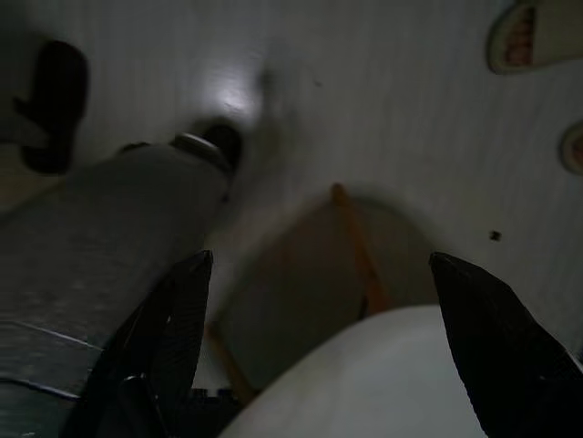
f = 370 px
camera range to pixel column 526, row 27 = 58 cm
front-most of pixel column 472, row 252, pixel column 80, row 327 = Pixel column 80, row 327
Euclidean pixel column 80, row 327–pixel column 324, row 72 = 57 cm
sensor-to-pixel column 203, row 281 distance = 11 cm
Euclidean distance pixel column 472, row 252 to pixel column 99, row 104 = 71 cm
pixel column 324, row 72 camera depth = 59 cm
